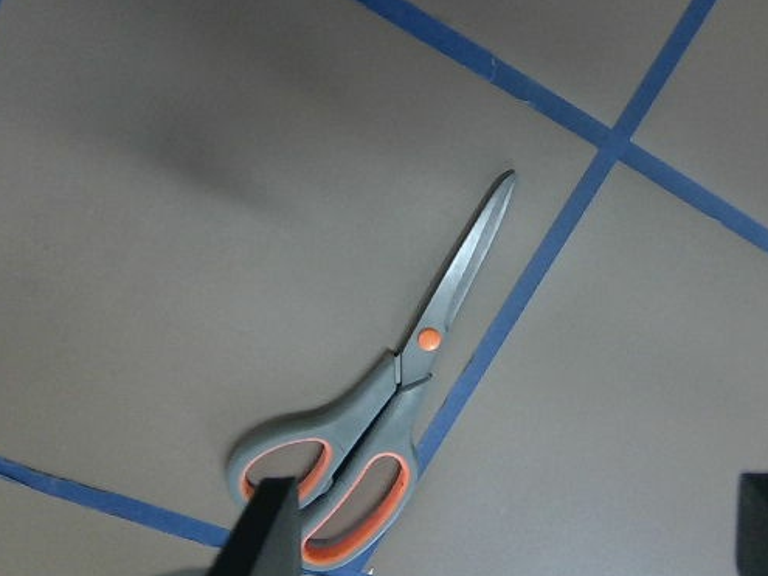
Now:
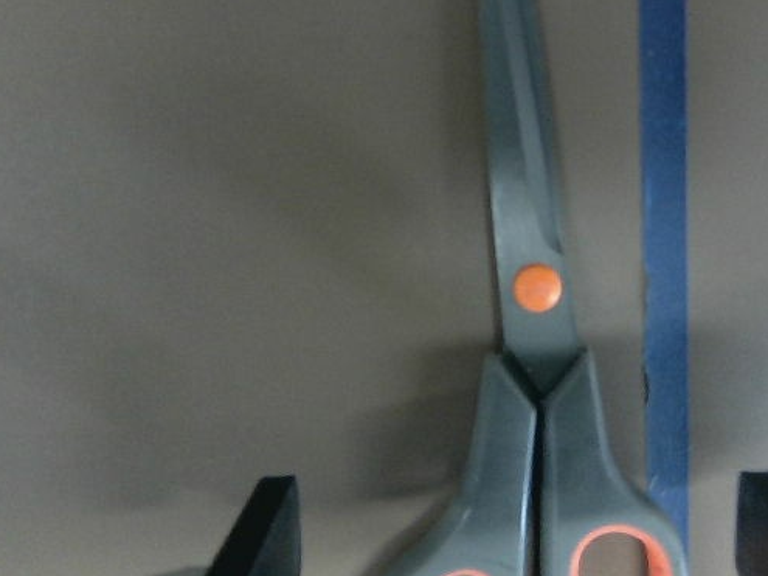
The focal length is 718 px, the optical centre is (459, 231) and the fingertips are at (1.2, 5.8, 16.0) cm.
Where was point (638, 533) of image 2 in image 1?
[403, 463]
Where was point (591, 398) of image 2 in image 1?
[421, 397]
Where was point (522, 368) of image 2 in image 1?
[401, 368]
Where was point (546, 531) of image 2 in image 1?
[367, 442]
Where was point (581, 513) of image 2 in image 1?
[386, 441]
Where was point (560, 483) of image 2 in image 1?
[386, 424]
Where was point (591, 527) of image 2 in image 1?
[386, 450]
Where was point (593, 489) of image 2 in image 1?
[396, 434]
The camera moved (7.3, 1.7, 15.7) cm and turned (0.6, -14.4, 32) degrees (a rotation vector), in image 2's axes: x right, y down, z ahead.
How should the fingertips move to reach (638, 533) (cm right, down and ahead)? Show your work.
In image 1: (403, 463)
Lens distortion: small
With the camera's turn undone = (403, 463) rotated by (-0.6, 14.4, -32) degrees = (716, 423)
Disparity in y = 423 - 533 = -110 px
Pixels from centre = 423 - 231 = 192 px
Depth = (focal length * move down - pixels from centre * move ahead) / disparity = (718 * 1.7 - 192 * 15.7) / (-110) = (1220.6 - 3014.4) / (-110) = -1793.8 / (-110) = 16.3 cm
Right of the camera = (x - centre x) * depth / focal length = (638 - 459) * 16.3 / 718 = 4.1 cm
Down from the camera = (y - centre y) * depth / focal length = (533 - 231) * 16.3 / 718 = 6.9 cm
From the fingertips = (right, down, depth) - fingertips = (4.1, 6.9, 16.3) - (1.2, 5.8, 16.0) = (2.9, 1.1, 0.3) cm
Would the fingertips close on that exact spot? maybe
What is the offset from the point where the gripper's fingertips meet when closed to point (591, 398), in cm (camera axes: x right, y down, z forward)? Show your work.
In image 1: (421, 397)
Lens distortion: small
With the camera's turn undone = (421, 397) rotated by (-0.6, 14.4, -32) degrees = (695, 355)
Disparity in x = 695 - 591 = 104 px
Pixels from centre = 695 - 459 = 236 px
Depth = (focal length * move right - pixels from centre * move ahead) / disparity = (718 * 7.3 - 236 * 15.7) / 104 = (5241.4 - 3705.2) / 104 = 1536.2 / 104 = 14.8 cm
Right of the camera = (x - centre x) * depth / focal length = (591 - 459) * 14.8 / 718 = 2.7 cm
Down from the camera = (y - centre y) * depth / focal length = (398 - 231) * 14.8 / 718 = 3.4 cm
From the fingertips = (right, down, depth) - fingertips = (2.7, 3.4, 14.8) - (1.2, 5.8, 16.0) = (1.5, -2.4, -1.2) cm
Would the fingertips close on that exact spot? no
